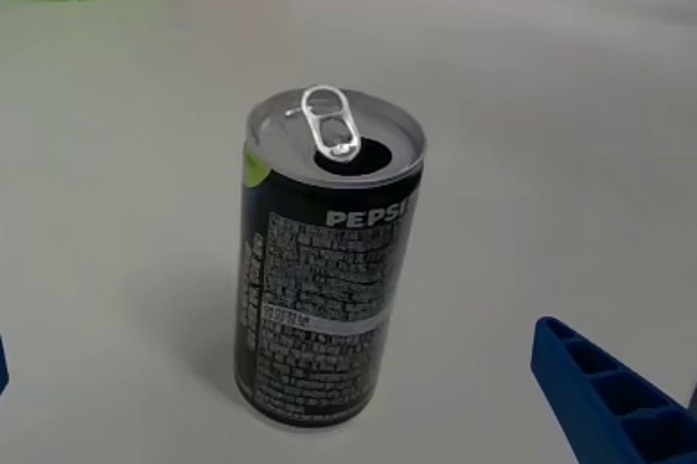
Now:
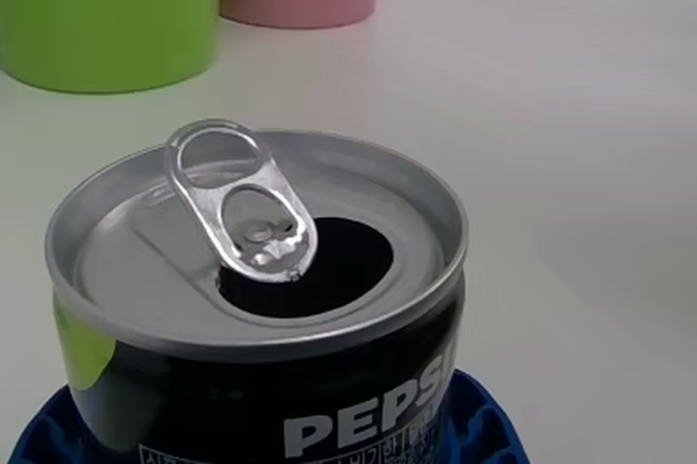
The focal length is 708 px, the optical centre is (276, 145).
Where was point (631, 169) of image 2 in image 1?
[468, 52]
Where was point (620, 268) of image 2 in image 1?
[441, 111]
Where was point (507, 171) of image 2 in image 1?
[375, 53]
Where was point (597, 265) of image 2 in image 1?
[425, 109]
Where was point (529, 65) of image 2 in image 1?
out of view
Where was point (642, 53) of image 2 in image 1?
out of view
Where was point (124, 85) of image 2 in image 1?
out of view
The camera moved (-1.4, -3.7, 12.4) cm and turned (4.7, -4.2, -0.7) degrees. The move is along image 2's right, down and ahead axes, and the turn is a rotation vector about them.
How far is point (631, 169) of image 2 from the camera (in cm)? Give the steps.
In image 1: (468, 52)
Lens distortion: small
With the camera's turn undone = (468, 52) rotated by (-4.7, 4.2, 0.7) degrees = (524, 112)
Parallax in x = 524 − 631 = -107 px
Pixels from centre = 524 − 276 = 248 px
Depth = (focal length × move right − pixels from centre × move ahead) / parallax = (708 × (-1.4) − 248 × 12.4) / (-107) = (-991.2 − 3075.2) / (-107) = -4066.4 / (-107) = 38.0 cm
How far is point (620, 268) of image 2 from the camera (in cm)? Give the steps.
In image 1: (441, 111)
Lens distortion: small
With the camera's turn undone = (441, 111) rotated by (-4.7, 4.2, 0.7) degrees = (497, 171)
Parallax in x = 497 − 620 = -123 px
Pixels from centre = 497 − 276 = 221 px
Depth = (focal length × move right − pixels from centre × move ahead) / parallax = (708 × (-1.4) − 221 × 12.4) / (-123) = (-991.2 − 2740.4) / (-123) = -3731.6 / (-123) = 30.3 cm
